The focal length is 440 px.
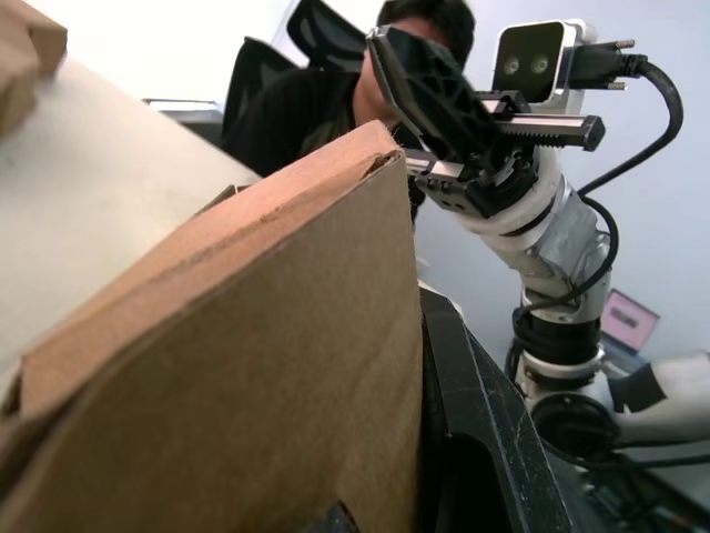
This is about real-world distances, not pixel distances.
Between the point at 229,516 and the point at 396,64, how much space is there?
0.560 feet

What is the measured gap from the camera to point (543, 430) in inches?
13.78

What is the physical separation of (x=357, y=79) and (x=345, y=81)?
0.025 m

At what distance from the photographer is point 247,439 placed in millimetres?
47

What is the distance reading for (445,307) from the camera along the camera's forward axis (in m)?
0.079

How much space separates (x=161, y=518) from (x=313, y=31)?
3.601 feet

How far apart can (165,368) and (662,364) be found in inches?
16.15

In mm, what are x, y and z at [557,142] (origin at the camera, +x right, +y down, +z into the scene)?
(91, -55, 197)

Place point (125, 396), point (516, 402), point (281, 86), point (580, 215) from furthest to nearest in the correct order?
point (281, 86) > point (580, 215) > point (516, 402) > point (125, 396)

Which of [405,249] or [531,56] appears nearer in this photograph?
[405,249]

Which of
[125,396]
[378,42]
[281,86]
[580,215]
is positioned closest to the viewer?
[125,396]

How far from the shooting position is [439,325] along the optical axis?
73mm

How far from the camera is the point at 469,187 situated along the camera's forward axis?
0.699ft

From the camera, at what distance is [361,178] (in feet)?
0.206

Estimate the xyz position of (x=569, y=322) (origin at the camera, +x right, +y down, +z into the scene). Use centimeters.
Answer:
(15.4, 4.3, 31.4)

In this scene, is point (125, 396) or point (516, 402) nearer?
point (125, 396)

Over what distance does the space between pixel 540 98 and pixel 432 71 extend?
0.073 meters

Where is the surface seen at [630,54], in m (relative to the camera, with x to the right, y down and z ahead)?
(0.132, -0.100, 0.208)

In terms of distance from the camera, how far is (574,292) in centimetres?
29.3

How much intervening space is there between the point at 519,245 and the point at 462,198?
60mm

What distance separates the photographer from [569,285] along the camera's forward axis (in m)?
0.291

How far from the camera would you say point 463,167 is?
0.213 metres
